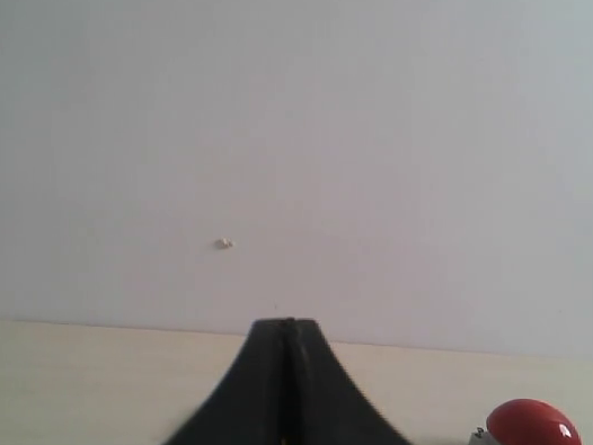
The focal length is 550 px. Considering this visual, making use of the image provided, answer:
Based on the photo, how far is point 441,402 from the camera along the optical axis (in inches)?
26.59

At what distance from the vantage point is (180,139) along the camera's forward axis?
0.665m

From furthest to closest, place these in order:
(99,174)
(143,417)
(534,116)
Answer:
1. (534,116)
2. (99,174)
3. (143,417)

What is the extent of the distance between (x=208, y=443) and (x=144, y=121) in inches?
24.38

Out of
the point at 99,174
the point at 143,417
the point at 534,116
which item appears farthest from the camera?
the point at 534,116

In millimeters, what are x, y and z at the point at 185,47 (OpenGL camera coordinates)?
(-128, 202, -636)

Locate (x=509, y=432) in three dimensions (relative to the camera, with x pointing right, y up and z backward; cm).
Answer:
(19.4, -19.2, -52.2)

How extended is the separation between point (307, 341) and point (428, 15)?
2.206 ft

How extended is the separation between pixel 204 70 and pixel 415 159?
30.0cm

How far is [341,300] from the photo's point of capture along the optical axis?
78.0cm

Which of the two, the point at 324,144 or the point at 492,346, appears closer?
the point at 324,144

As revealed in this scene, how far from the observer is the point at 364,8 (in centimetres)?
67.3

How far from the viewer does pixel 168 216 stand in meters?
0.689

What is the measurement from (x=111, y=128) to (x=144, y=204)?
0.098m

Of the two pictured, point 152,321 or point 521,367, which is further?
point 521,367

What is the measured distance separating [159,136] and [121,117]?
48 millimetres

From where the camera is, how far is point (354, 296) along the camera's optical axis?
78.3 centimetres

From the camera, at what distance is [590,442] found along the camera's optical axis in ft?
2.130

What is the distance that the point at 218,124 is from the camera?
2.199ft

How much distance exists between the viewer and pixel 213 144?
26.61 inches

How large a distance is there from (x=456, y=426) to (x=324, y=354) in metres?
0.595

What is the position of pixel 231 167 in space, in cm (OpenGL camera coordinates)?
(-8.1, 6.9, -68.9)

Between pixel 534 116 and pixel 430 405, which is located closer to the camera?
pixel 430 405
